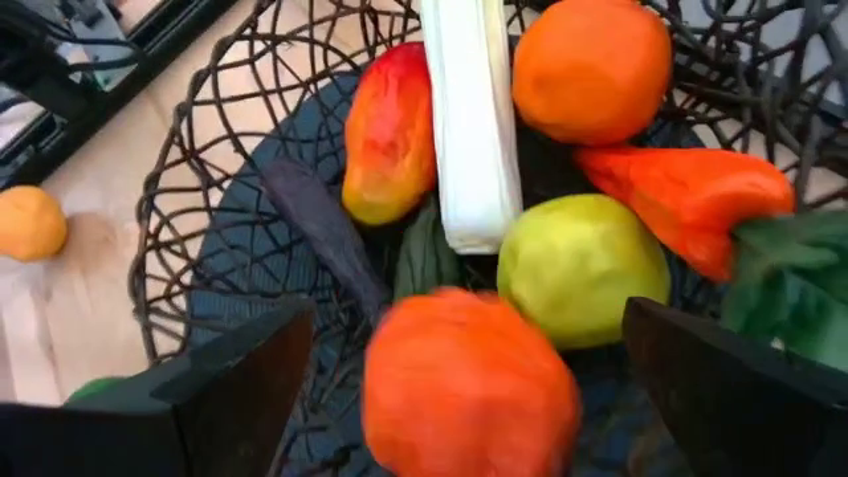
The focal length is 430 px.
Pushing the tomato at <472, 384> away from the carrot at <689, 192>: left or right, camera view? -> left
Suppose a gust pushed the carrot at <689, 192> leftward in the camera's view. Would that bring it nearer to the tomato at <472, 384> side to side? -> yes
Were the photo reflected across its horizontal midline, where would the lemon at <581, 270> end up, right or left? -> right
